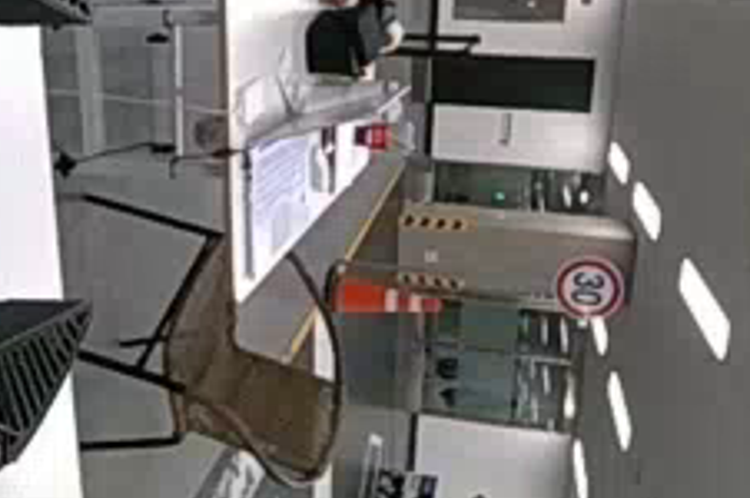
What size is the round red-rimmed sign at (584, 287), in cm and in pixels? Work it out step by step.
Real size ≈ 44.6 cm
Endpoints: (555, 287), (622, 287)
Size in pixels = 622 - 555 = 67 px
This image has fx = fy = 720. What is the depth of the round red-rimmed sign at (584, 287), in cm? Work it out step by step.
Depth = focal length * real size / size in pixels = 720 * 44.6 / 67 = 479.3 cm
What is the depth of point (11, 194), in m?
0.541
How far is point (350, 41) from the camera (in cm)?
151.4
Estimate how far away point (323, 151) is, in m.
1.705
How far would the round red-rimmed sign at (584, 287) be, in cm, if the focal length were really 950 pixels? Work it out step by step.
Depth = focal length * real size / size in pixels = 950 * 44.6 / 67 = 632.4 cm
